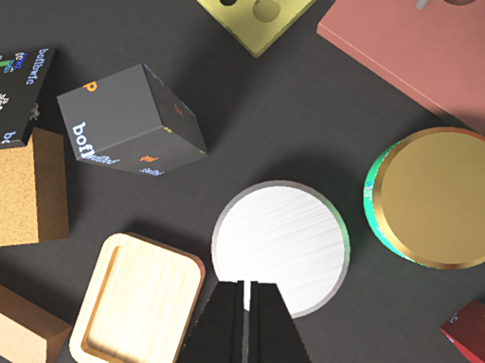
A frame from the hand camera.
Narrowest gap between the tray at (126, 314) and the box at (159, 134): 4.3 centimetres
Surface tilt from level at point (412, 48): 0°
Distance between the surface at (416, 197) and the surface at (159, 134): 15.1 centimetres
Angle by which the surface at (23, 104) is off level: 30°
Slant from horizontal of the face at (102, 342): 0°
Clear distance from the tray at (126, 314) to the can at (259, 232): 1.4 centimetres
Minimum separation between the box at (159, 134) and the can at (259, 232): 3.8 centimetres
